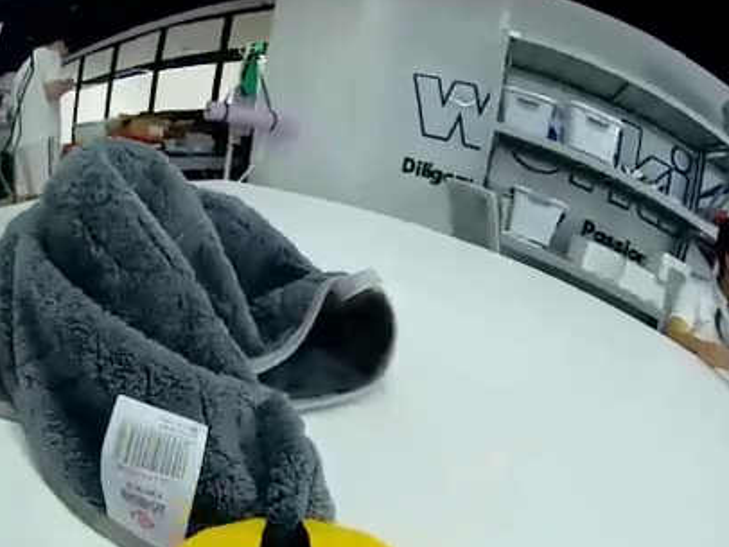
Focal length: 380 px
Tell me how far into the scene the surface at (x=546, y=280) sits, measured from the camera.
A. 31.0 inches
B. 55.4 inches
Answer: A. 31.0 inches
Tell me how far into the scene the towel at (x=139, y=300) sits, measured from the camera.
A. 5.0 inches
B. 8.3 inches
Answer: A. 5.0 inches
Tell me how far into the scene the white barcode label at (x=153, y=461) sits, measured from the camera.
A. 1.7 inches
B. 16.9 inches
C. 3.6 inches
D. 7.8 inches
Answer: C. 3.6 inches
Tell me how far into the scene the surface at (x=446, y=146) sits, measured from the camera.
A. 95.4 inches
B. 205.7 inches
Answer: A. 95.4 inches
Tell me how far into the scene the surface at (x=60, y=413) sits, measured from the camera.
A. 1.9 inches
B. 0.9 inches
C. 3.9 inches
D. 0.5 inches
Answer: C. 3.9 inches
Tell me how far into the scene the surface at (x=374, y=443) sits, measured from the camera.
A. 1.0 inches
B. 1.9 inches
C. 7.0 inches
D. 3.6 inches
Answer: C. 7.0 inches
